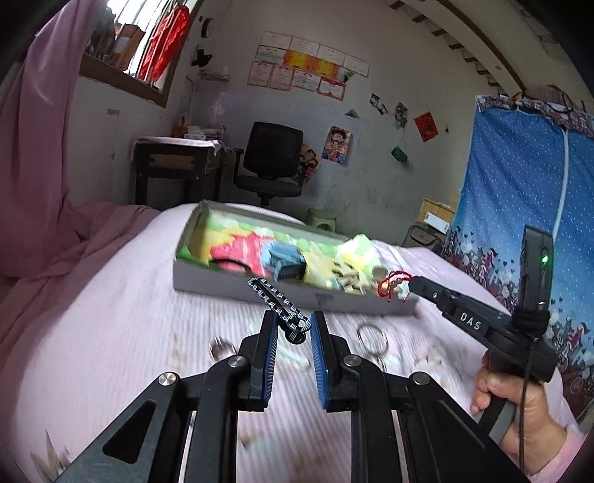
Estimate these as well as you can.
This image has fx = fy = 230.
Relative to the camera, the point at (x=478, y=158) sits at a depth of 101.6 centimetres.
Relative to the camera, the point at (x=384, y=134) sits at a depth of 207.4 centimetres.
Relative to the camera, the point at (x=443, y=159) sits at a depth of 229.0 centimetres.
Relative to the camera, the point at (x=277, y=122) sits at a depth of 186.7 centimetres.
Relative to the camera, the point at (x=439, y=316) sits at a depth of 36.3 centimetres.
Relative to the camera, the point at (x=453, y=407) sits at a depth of 4.5 centimetres.
